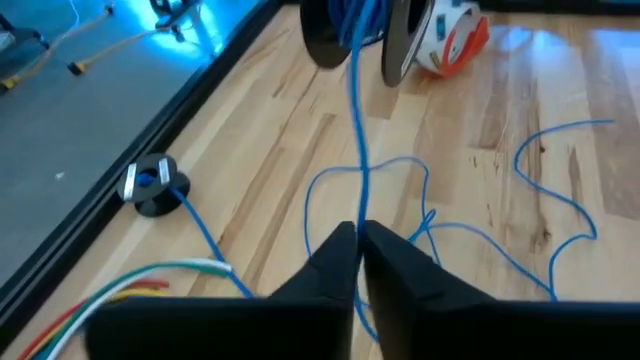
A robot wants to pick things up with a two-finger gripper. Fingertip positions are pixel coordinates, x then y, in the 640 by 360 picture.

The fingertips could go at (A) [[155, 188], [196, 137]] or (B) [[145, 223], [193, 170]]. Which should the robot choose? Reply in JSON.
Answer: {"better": "B", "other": "finger_hits_object"}

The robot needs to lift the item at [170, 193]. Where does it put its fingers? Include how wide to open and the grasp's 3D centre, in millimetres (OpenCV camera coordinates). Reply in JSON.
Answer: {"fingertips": [[130, 218], [195, 179]], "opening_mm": 81, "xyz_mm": [-182, 18, 369]}

